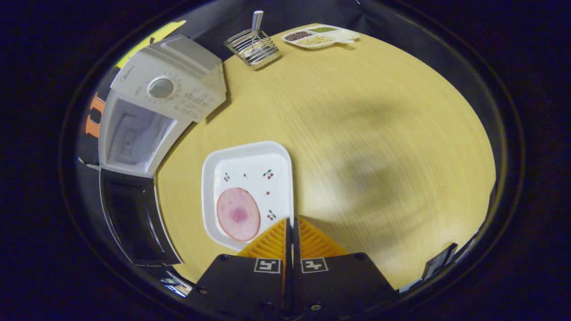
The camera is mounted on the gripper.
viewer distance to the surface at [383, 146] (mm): 128
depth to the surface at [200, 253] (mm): 202
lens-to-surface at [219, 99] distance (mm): 207
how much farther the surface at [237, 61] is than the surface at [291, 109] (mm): 94
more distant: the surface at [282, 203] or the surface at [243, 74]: surface at [243, 74]
